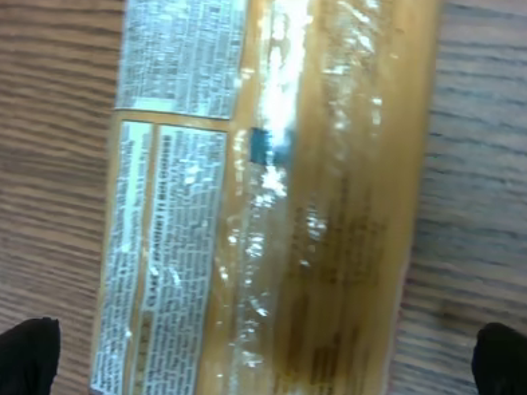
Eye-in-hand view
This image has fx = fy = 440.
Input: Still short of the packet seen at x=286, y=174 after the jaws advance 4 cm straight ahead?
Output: no
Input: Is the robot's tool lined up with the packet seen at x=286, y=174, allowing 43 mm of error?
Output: yes
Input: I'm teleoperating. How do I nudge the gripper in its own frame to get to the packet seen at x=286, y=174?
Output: 0.4 cm right; 3.1 cm up; 2.0 cm forward
